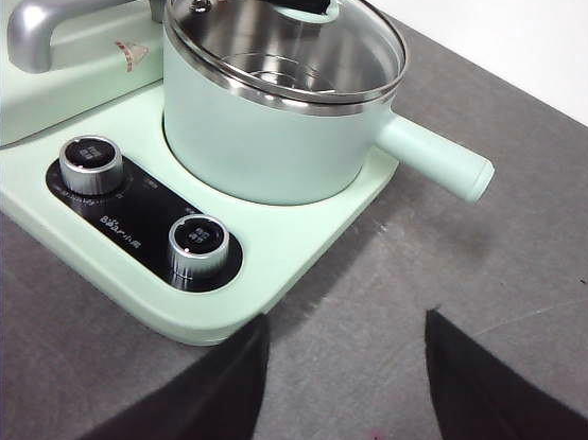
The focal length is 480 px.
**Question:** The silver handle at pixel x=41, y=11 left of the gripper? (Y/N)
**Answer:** Y

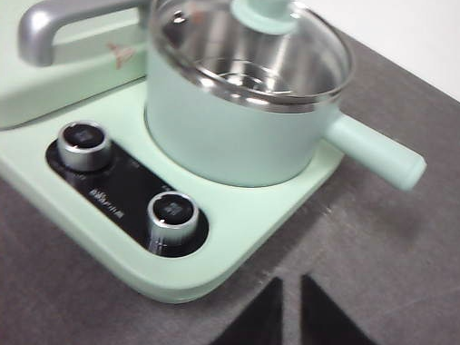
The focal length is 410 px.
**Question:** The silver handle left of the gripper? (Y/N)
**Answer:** Y

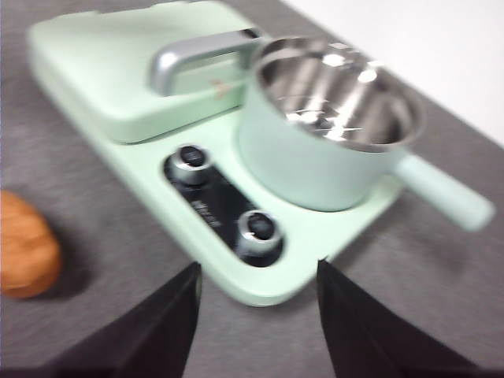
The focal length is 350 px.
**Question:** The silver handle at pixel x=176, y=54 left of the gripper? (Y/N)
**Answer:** Y

